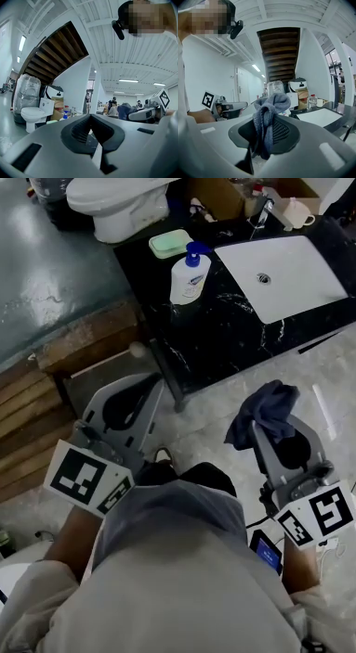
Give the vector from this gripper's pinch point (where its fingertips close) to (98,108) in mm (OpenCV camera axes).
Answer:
(550, 1087, 2744)

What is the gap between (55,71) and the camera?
191.9 cm

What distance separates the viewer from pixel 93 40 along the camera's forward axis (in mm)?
1223

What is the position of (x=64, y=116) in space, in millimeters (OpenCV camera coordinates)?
(-171, 192, 318)

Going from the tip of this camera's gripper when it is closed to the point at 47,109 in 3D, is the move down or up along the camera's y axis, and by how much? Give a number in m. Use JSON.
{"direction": "down", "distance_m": 0.378}

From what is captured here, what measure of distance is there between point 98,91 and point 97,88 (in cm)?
18.3

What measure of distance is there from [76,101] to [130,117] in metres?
1.503

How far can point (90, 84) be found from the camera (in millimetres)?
5217

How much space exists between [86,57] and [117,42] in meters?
1.280

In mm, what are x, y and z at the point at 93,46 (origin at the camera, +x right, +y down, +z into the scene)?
(136, -1291, 1314)

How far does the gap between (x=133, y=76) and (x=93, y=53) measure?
2.758m

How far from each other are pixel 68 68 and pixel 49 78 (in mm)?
1047

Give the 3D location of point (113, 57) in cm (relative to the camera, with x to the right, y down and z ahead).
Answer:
(95.6, -126.7, 178.8)

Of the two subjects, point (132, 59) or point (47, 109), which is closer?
point (47, 109)

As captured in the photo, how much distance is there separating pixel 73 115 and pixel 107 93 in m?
5.052

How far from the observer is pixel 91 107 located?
2.155m

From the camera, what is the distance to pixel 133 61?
1.599 m

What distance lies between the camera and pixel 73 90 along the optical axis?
165.8 centimetres

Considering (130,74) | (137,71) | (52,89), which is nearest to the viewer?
(52,89)

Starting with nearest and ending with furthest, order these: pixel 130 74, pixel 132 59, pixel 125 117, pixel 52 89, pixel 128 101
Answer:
1. pixel 125 117
2. pixel 52 89
3. pixel 132 59
4. pixel 130 74
5. pixel 128 101

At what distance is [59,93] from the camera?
1.454 m

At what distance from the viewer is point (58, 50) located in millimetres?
1232

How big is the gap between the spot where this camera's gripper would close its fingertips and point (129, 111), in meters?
0.143

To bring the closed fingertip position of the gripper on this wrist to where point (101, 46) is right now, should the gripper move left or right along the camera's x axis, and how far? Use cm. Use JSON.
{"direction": "right", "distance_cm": 41.3}

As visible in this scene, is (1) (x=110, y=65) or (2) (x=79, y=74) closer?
(2) (x=79, y=74)

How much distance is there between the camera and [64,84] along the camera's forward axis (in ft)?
6.117

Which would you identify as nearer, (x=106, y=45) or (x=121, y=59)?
(x=106, y=45)
